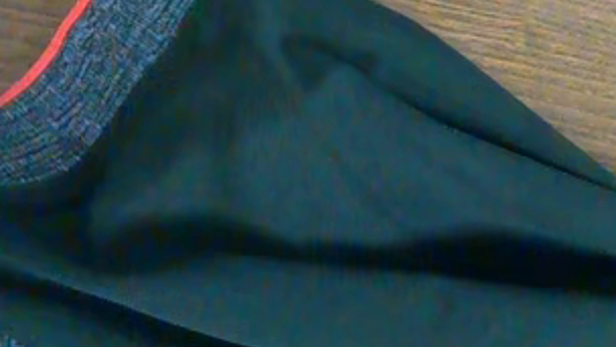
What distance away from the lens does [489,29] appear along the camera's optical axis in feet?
0.755

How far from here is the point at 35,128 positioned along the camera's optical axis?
207 mm

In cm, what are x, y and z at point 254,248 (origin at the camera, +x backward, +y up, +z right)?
(-20.3, -2.3, -1.5)

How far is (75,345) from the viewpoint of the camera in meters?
0.190

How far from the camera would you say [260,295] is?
0.635 feet

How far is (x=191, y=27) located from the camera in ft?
0.690

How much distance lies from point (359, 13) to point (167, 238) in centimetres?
9.0

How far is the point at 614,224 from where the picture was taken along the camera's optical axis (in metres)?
0.205

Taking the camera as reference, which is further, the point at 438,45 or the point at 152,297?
the point at 438,45

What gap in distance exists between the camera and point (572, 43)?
9.06 inches

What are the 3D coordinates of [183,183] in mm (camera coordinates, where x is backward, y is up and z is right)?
(-201, -3, -35)

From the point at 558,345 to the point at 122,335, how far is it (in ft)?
0.418

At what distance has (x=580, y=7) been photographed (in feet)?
0.763

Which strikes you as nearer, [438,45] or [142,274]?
[142,274]

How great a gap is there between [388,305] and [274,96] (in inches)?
2.82

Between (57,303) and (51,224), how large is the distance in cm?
2.2

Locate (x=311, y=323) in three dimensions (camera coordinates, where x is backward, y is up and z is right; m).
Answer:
(-0.192, -0.043, 0.001)

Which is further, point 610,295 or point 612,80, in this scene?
point 612,80

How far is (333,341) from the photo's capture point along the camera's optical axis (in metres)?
0.191

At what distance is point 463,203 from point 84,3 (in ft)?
0.425

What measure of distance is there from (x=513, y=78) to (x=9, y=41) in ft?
0.535
